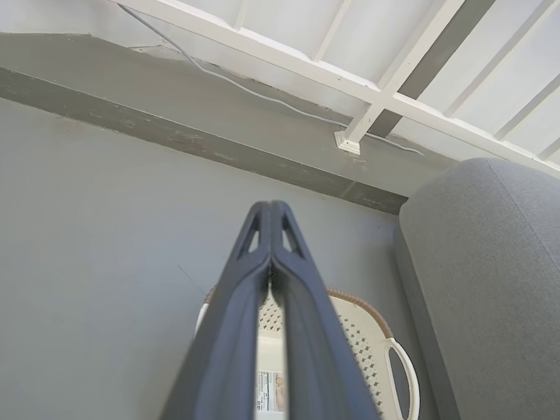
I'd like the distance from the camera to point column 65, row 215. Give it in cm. Maybe 52.7 cm.
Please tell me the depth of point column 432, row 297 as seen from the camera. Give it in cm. It's about 59.9 cm away.
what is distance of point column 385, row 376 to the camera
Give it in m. I'd estimate 0.468 m.
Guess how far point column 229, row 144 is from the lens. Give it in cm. The depth is 72.8 cm.
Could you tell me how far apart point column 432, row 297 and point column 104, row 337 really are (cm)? Around 55.1 cm.
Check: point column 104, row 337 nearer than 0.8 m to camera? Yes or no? Yes.
